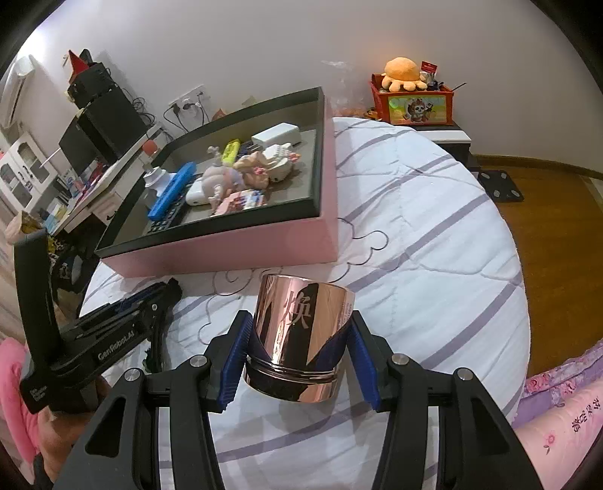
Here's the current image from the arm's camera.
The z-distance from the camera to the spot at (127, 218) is 26.1 cm.
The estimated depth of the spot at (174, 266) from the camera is 19.8 cm.
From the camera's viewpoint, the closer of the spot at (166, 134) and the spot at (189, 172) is the spot at (189, 172).
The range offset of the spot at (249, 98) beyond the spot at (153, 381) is 81.7 cm.
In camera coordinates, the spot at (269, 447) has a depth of 10.4 cm.
